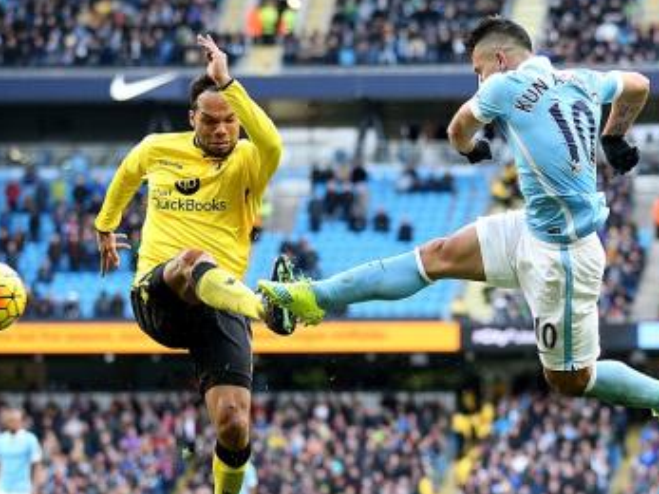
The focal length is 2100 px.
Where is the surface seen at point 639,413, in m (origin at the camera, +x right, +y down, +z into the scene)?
(4.76, 2.55, 32.17)

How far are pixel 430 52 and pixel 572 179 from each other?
99.9 ft

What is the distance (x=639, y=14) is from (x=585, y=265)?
30789 millimetres

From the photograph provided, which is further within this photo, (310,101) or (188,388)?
(310,101)

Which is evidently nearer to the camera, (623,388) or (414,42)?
(623,388)

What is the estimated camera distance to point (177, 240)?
42.7ft

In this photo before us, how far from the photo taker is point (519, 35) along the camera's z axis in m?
11.4

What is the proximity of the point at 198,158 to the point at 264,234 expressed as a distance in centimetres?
2565

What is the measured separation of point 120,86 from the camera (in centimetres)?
4242

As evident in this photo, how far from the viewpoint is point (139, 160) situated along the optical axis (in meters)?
13.3

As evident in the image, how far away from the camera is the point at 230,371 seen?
12.8 metres

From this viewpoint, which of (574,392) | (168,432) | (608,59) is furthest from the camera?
(608,59)

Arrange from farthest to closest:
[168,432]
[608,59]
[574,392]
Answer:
[608,59] → [168,432] → [574,392]

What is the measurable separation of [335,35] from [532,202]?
31.4 metres

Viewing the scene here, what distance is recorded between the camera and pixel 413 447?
3218cm

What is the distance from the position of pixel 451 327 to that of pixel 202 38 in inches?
896

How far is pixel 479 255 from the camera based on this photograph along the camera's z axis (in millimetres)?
11344

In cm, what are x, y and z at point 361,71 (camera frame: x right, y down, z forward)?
(63, -345, 4138)

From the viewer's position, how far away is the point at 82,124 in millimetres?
45271

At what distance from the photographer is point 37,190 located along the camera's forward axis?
3994cm

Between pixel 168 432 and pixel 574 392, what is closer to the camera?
pixel 574 392

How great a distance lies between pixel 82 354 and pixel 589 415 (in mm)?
9333

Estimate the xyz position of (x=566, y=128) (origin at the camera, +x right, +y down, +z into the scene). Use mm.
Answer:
(1272, -637, 11258)
